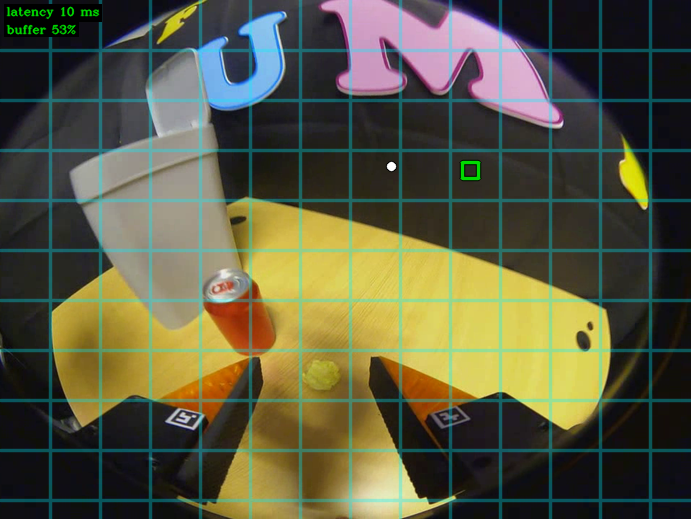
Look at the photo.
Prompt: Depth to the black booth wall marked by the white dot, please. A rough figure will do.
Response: roughly 41cm

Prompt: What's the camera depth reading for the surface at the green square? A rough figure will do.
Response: roughly 34cm

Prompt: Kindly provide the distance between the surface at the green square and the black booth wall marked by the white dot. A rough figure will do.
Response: roughly 15cm

